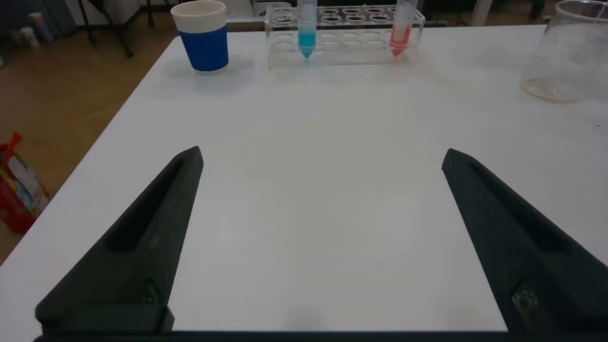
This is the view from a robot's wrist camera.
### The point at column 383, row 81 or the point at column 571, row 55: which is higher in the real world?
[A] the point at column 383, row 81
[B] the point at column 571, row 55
[B] the point at column 571, row 55

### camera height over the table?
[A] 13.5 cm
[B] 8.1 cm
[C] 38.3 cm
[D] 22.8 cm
[D] 22.8 cm

